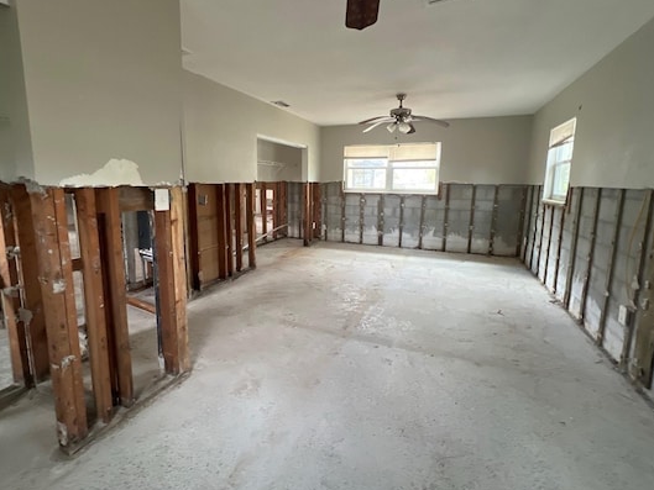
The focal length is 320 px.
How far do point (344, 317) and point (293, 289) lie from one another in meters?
1.08

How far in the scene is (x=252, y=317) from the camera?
3432 millimetres

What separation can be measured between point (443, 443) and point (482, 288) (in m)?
3.17

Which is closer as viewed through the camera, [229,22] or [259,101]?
[229,22]

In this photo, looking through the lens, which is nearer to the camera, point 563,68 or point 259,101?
point 563,68

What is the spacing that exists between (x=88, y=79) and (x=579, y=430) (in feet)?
11.3

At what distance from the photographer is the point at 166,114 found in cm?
208

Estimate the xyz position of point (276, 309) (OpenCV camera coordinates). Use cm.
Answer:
(-59, 72, 366)

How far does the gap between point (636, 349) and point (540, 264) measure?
2781mm

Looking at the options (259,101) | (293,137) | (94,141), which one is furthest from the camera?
(293,137)

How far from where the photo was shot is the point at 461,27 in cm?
254

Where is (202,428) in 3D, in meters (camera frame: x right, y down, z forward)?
(-0.75, 1.10, 1.94)

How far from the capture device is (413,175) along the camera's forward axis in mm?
6946

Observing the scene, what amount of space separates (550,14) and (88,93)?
3.15 meters

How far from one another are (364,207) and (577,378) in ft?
17.3

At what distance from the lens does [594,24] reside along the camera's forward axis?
97.4 inches

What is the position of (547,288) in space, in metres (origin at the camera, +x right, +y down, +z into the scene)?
(3.08, 0.59, 4.61)

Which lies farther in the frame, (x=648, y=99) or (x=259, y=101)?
(x=259, y=101)

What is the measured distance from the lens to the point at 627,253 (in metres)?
2.70

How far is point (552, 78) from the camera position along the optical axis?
3.82 metres

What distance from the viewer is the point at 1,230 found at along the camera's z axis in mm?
2040

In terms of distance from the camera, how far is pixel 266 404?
7.05 ft

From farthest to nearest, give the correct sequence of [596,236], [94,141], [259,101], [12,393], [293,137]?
1. [293,137]
2. [259,101]
3. [596,236]
4. [12,393]
5. [94,141]
